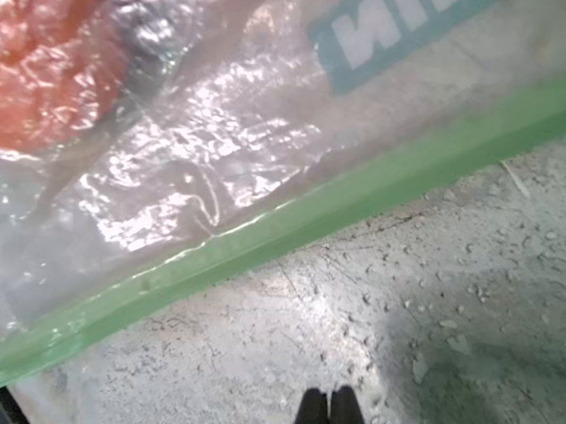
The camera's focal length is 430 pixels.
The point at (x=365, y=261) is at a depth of 11.9 centimeters.
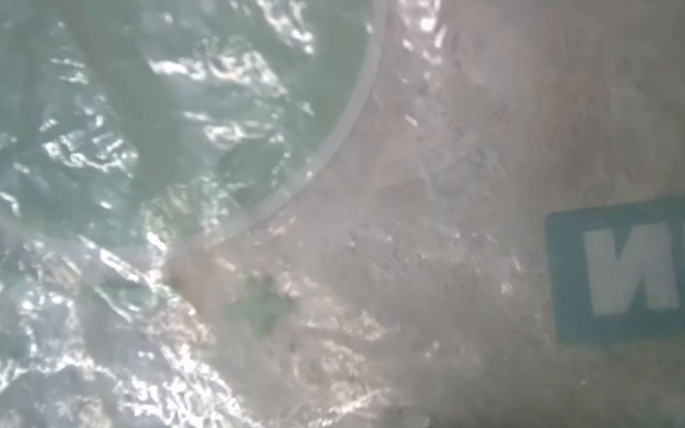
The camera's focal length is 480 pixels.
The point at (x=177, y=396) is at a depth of 11.4 centimeters.
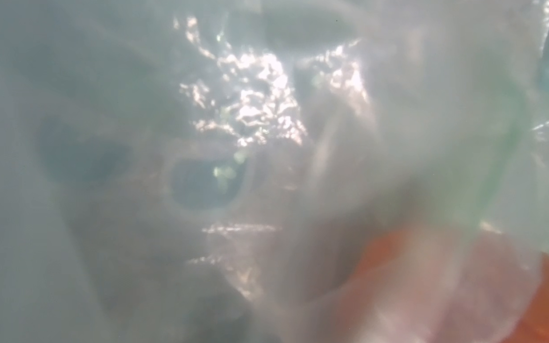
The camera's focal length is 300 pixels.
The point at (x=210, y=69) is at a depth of 6.2 centimeters.
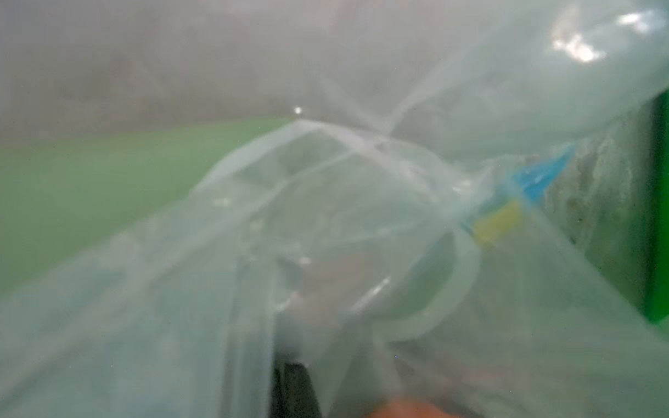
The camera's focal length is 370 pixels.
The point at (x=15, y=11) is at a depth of 5.3 centimeters.
